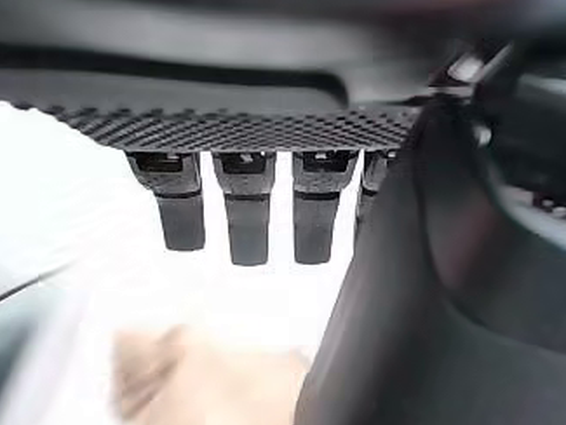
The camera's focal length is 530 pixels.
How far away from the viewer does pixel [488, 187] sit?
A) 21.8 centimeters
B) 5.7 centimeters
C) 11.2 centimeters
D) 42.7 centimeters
B
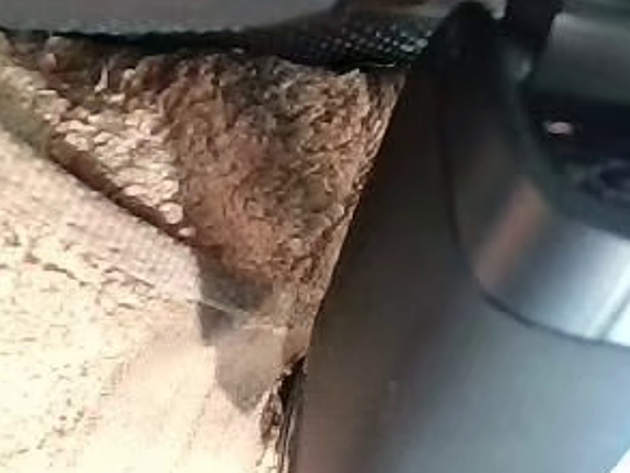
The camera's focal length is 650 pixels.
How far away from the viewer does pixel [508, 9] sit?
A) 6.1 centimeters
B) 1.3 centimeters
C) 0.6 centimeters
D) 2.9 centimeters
A
